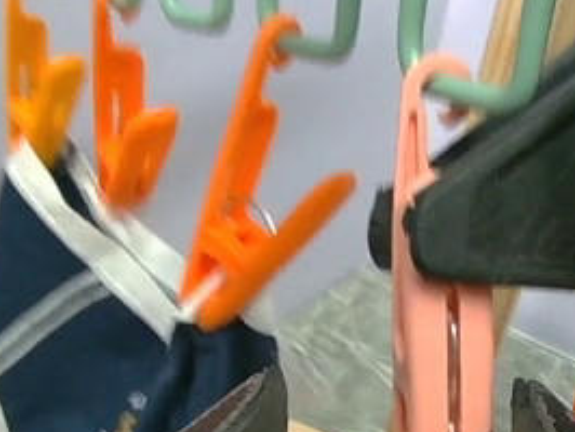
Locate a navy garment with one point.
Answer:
(91, 342)

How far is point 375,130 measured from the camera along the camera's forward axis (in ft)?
2.545

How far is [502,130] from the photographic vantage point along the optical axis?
14.1 cm

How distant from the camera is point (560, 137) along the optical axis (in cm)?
13.2

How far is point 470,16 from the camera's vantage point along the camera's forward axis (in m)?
0.776

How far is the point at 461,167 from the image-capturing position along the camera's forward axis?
0.132 meters

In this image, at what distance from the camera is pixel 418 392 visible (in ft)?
0.454

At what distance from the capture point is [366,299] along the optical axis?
2.626 feet

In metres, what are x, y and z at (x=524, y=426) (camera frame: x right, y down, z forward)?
(0.036, 0.032, 0.123)

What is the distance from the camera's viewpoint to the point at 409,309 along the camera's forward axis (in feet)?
0.446

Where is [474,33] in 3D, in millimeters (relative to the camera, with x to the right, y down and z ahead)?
(173, -168, 778)
